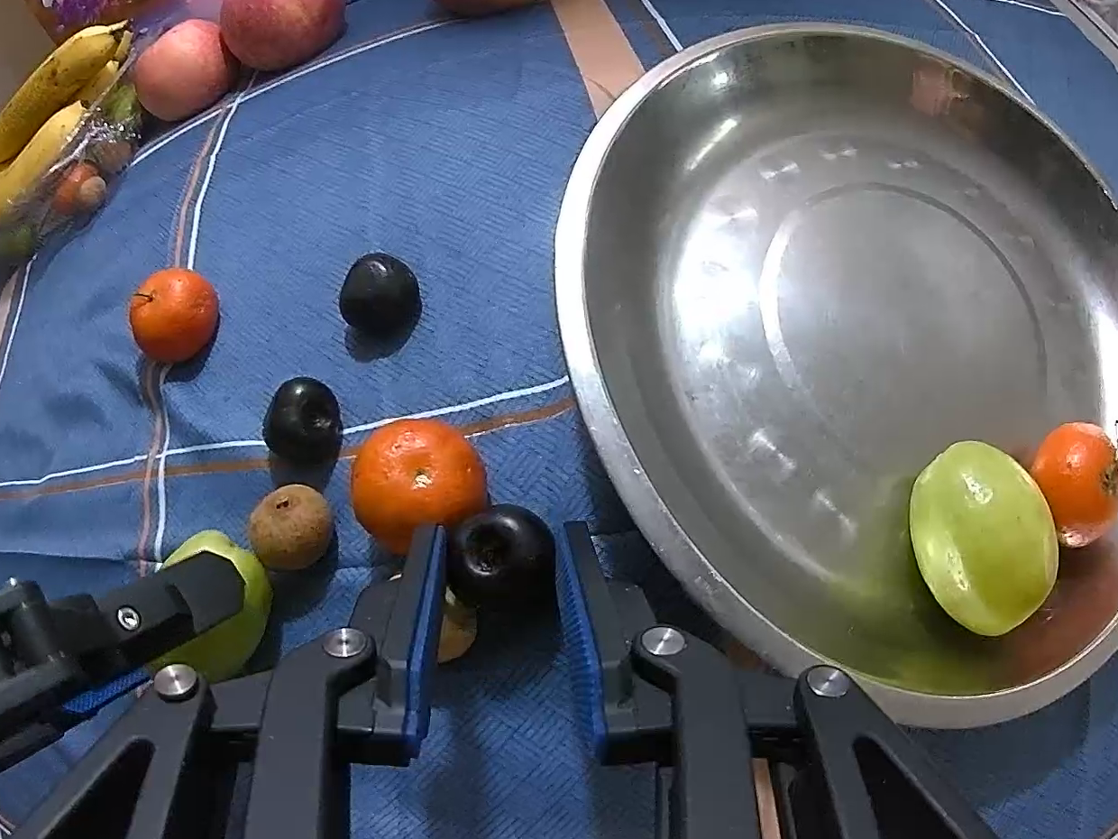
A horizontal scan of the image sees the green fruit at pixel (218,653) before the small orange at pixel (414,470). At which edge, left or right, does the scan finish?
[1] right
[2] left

1

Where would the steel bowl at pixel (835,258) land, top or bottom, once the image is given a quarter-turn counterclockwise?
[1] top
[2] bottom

1

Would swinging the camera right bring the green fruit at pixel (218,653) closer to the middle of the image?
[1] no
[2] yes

1

